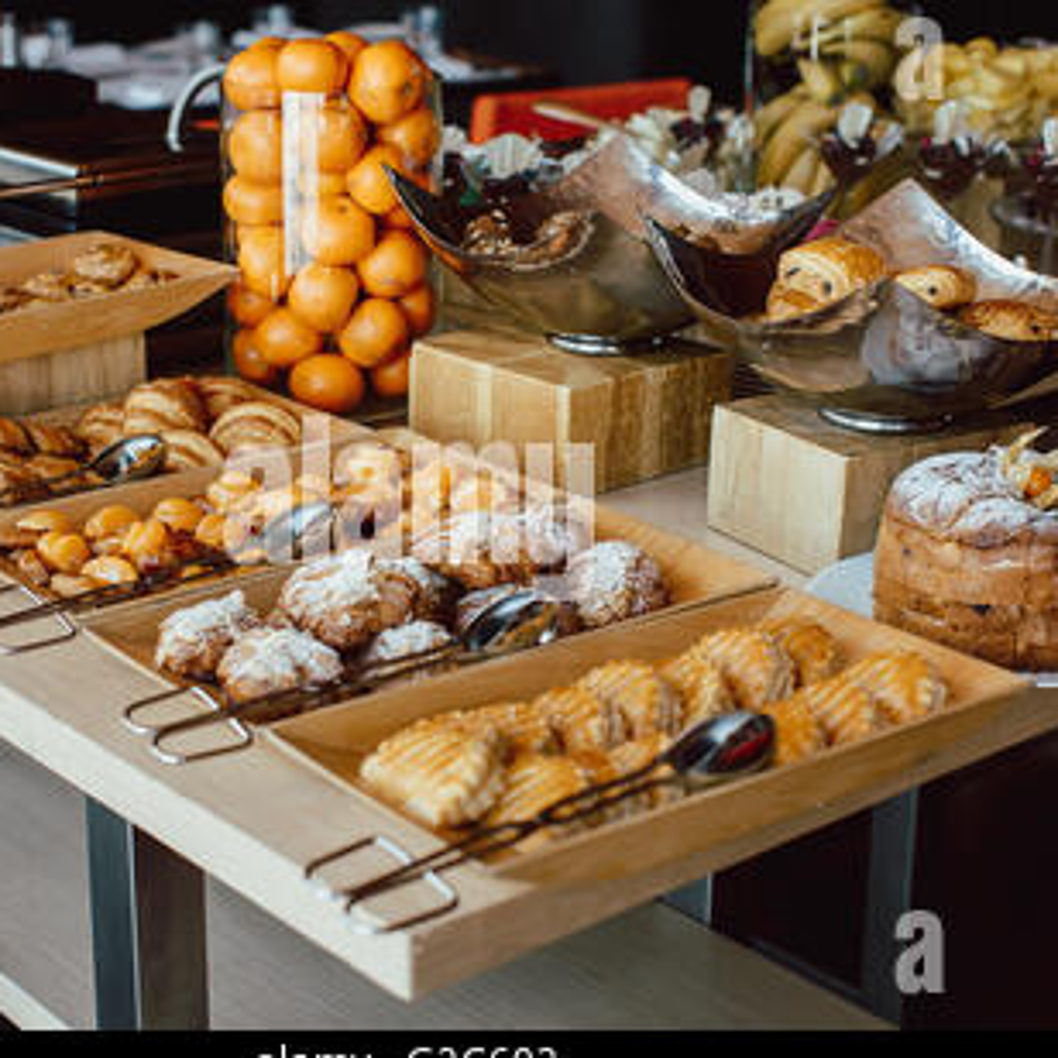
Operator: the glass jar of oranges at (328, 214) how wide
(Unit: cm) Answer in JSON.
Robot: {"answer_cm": 15}
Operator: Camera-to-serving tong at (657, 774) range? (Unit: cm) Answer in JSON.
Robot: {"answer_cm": 167}
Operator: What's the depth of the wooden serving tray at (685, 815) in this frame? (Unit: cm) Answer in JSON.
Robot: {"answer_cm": 159}
